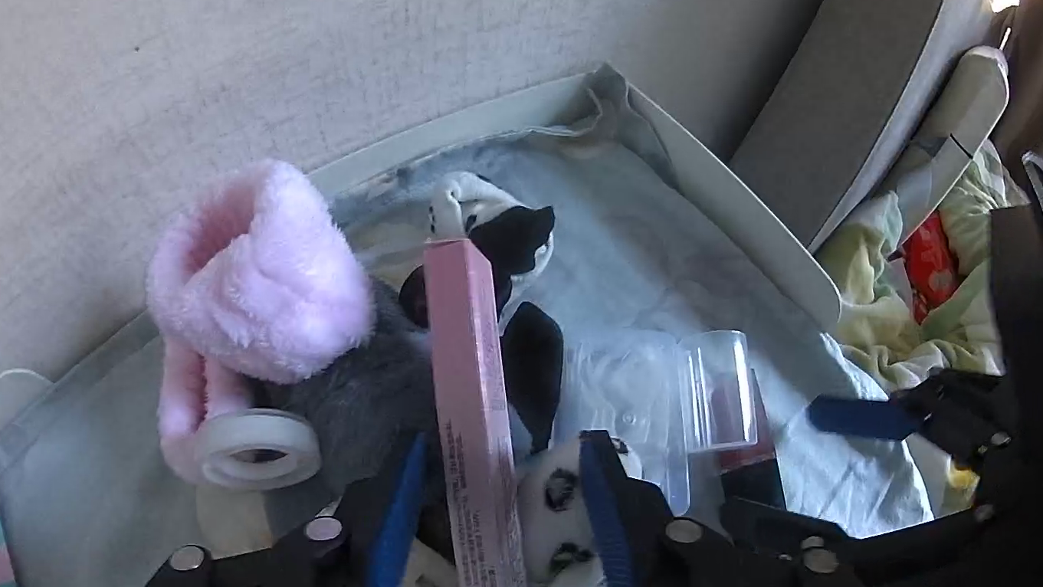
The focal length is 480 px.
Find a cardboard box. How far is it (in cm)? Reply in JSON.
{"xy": [468, 377], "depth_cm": 11.1}
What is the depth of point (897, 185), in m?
0.379
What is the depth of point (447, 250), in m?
0.115
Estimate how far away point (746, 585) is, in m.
0.067
